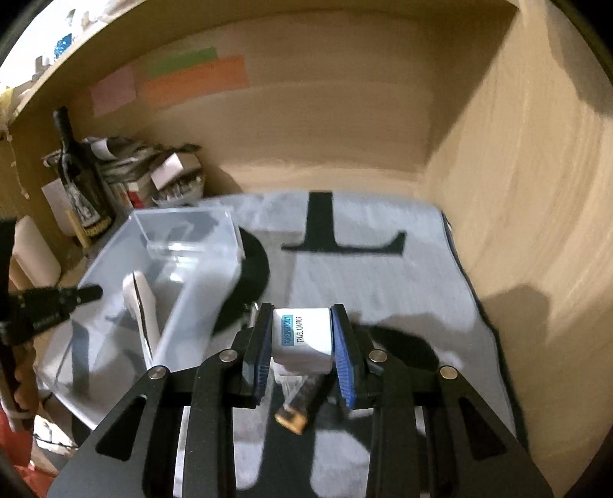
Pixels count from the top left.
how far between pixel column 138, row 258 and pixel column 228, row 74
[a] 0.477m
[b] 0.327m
[b]
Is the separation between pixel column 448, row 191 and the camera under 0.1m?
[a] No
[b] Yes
[a]
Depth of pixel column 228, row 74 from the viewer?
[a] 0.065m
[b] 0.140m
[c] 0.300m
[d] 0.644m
[c]
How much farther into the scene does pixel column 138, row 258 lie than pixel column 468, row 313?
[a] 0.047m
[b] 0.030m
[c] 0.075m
[c]
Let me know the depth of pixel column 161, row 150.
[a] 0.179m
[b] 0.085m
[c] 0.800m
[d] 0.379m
[d]
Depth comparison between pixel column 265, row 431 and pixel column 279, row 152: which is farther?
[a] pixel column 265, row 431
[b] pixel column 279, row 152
[b]
